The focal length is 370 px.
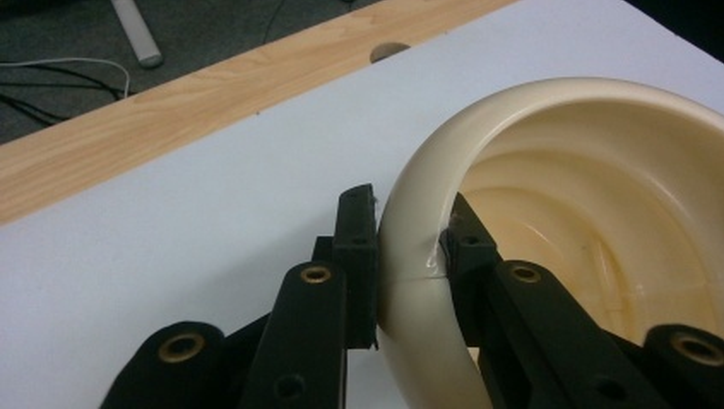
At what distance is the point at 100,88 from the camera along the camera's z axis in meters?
1.188

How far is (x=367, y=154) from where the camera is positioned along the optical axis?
28.7cm

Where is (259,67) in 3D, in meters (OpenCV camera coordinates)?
(-0.099, -0.132, 0.358)

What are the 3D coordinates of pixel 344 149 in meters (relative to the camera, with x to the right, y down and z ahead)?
(-0.013, -0.042, 0.288)

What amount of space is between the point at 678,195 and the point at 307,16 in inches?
57.63

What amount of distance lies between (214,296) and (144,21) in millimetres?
1426

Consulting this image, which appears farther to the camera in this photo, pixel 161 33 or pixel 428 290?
pixel 161 33

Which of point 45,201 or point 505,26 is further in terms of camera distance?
point 505,26

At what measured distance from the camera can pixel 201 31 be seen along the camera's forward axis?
1316 millimetres

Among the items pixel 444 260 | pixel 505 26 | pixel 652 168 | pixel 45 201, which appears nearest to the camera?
pixel 444 260

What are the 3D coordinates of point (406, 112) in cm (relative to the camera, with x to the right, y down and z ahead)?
(3.7, -7.7, 31.0)

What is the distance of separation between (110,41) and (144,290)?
1.436 meters

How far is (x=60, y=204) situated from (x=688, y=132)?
343mm

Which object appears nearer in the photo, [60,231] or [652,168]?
[652,168]

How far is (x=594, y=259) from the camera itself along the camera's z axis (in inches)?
6.18

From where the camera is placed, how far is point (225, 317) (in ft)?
0.737

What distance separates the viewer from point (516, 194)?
0.487 ft

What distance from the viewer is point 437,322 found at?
7.2cm

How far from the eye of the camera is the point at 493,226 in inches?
6.46

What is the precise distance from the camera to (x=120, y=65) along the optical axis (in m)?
1.234

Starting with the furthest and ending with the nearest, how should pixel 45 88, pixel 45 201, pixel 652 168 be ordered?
pixel 45 88, pixel 45 201, pixel 652 168

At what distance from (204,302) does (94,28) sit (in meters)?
1.548

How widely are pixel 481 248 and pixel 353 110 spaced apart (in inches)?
9.91
